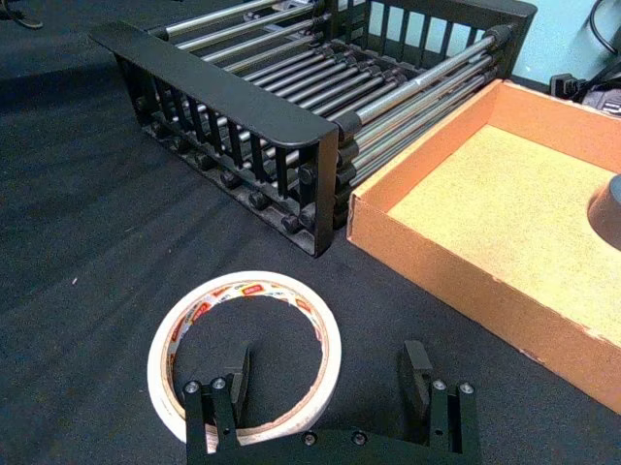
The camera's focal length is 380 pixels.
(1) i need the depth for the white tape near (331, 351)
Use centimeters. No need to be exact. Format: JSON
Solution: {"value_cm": 18}
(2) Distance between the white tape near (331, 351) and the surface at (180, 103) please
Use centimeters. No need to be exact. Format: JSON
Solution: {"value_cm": 22}
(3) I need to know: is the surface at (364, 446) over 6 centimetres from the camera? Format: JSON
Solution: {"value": true}
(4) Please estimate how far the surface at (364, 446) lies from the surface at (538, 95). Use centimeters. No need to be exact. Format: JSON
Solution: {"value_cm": 30}
